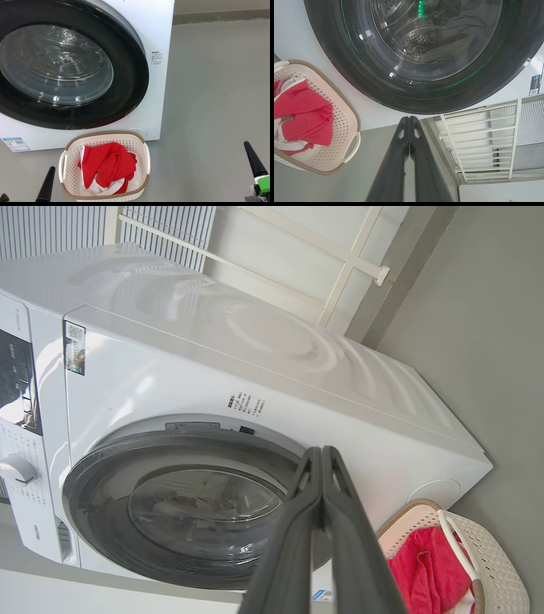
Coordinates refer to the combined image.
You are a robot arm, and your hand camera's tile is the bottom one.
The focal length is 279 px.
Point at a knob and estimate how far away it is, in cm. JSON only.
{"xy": [15, 469], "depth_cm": 43.9}
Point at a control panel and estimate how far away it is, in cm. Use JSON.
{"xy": [4, 370], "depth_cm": 35.9}
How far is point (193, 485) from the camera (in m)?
0.490
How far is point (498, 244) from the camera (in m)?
0.717
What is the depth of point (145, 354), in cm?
35.6
